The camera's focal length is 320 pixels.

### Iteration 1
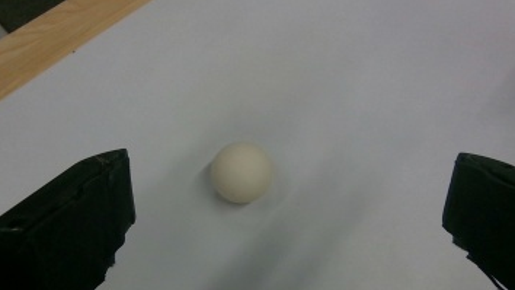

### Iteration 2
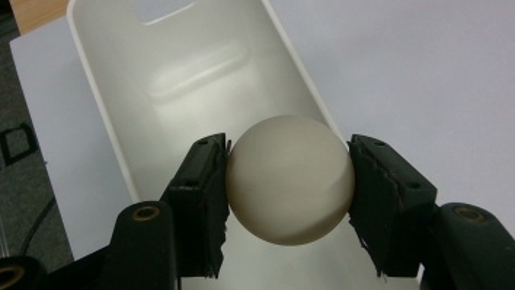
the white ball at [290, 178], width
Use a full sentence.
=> The breadth of the white ball at [290, 178] is about 1.5 inches.
